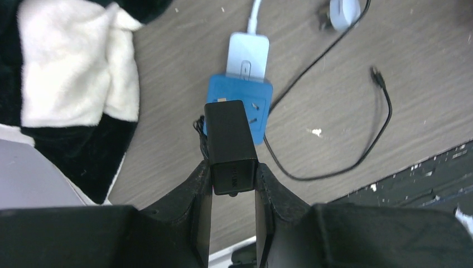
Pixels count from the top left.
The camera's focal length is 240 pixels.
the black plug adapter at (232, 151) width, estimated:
0.024 m
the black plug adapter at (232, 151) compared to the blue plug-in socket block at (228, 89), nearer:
The black plug adapter
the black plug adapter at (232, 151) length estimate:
0.056 m
